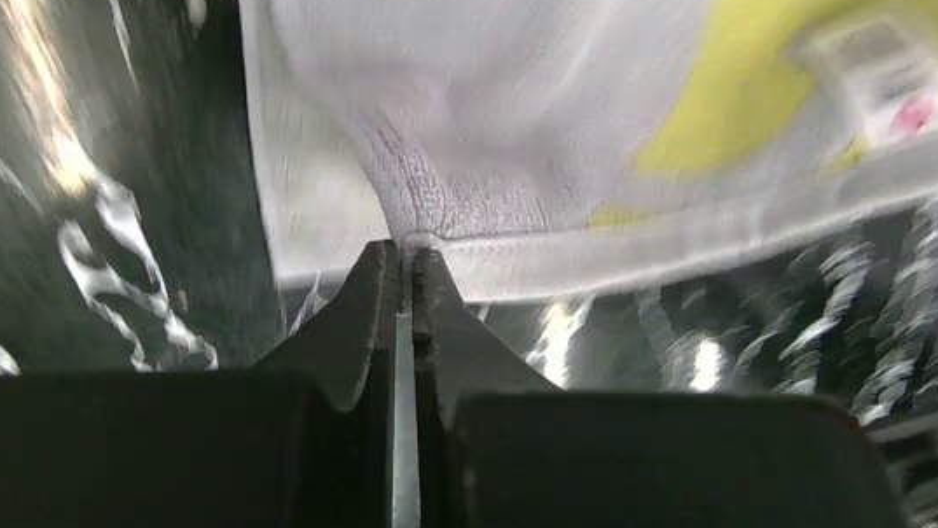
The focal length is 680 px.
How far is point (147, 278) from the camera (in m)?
0.211
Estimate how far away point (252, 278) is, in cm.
22.2
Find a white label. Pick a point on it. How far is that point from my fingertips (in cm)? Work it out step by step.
Where the fingertips would meet: at (407, 264), depth ≈ 14.9 cm
White label: at (896, 81), depth ≈ 23.2 cm
Ahead = object depth − fingertip depth = 23.2 − 14.9 = 8.3 cm
Right of the fingertips ≈ 16.7 cm
Down from the fingertips ≈ -5.2 cm
Total distance = √(ahead² + right² + down²) = √(8.3² + 16.7² + (-5.2)²) = 19.4 cm
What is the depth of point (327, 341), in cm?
8.9
